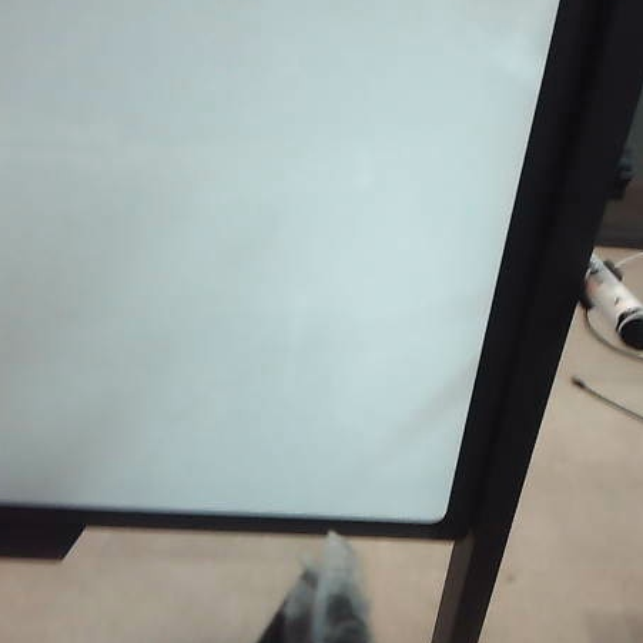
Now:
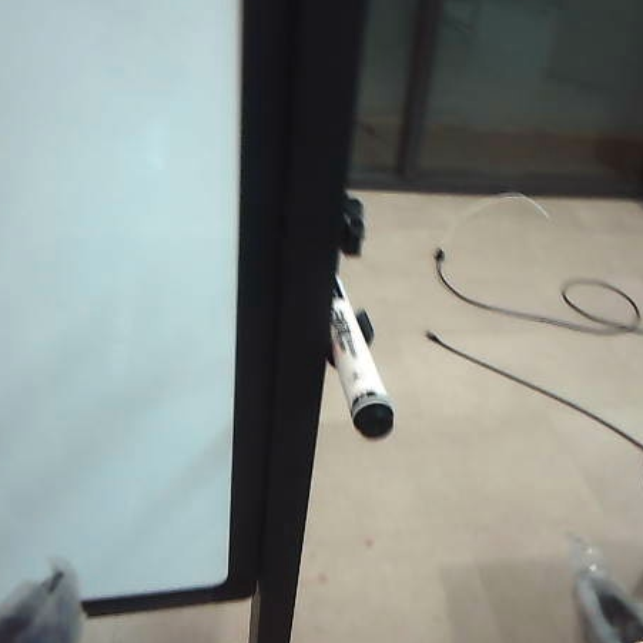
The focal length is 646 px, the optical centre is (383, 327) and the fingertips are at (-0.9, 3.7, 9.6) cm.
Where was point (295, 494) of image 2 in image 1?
[524, 430]
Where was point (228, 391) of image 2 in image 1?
[480, 323]
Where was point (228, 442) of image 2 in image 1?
[470, 373]
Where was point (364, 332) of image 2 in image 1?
[614, 274]
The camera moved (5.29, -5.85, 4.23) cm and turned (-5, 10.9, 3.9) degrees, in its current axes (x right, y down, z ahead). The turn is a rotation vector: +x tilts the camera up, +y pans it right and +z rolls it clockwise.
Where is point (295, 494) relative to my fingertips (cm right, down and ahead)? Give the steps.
Same point in image 1: (524, 430)
Lens distortion: small
Corrected for the turn = (524, 430) rotated by (5, -10.9, -3.9) degrees = (403, 366)
Shift in y = 366 - 494 = -128 px
Pixels from centre = 366 - 327 = 39 px
Depth = (focal length * move down - pixels from centre * move ahead) / shift = (646 * (-5.85) - 39 * 4.23) / (-128) = (-3779.1 - 164.97) / (-128) = -3944.07 / (-128) = 30.8 cm
Right of the camera = (x - centre x) * depth / focal length = (295 - 383) * 30.8 / 646 = -4.2 cm
Down from the camera = (y - centre y) * depth / focal length = (494 - 327) * 30.8 / 646 = 8.0 cm
Offset = (right, down, depth) - fingertips = (-4.2, 8.0, 30.8) - (-0.9, 3.7, 9.6) = (-3.3, 4.3, 21.2) cm
Between the fingers? no
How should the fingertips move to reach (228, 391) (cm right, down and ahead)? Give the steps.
Same point in image 1: (480, 323)
Lens distortion: small
Corrected for the turn = (480, 323) rotated by (5, -10.9, -3.9) degrees = (354, 264)
Shift in y = 264 - 391 = -127 px
Pixels from centre = 264 - 327 = -63 px
Depth = (focal length * move down - pixels from centre * move ahead) / shift = (646 * (-5.85) - (-63) * 4.23) / (-127) = (-3779.1 - (-266.49)) / (-127) = -3512.61 / (-127) = 27.7 cm
Right of the camera = (x - centre x) * depth / focal length = (228 - 383) * 27.7 / 646 = -6.6 cm
Down from the camera = (y - centre y) * depth / focal length = (391 - 327) * 27.7 / 646 = 2.7 cm
Offset = (right, down, depth) - fingertips = (-6.6, 2.7, 27.7) - (-0.9, 3.7, 9.6) = (-5.7, -1.0, 18.1) cm
Between the fingers? no
